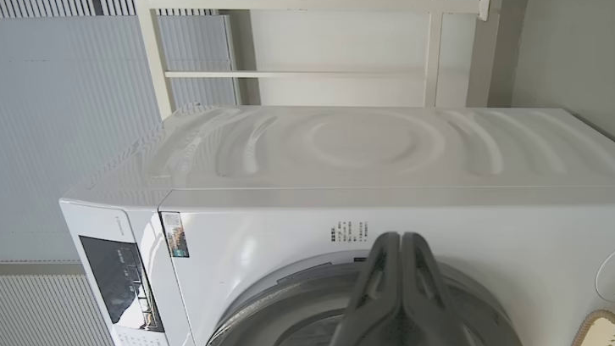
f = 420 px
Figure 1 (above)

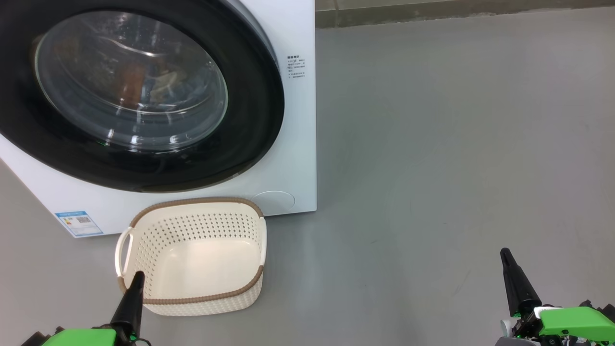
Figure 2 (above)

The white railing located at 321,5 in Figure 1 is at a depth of 1096 mm.
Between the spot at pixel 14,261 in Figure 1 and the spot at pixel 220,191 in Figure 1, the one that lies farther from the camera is the spot at pixel 14,261 in Figure 1.
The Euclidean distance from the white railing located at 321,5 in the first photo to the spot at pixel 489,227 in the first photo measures 826 mm.
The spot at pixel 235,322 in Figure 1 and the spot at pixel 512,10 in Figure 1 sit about 976 mm from each other.
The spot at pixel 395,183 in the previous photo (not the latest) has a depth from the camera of 512 mm.
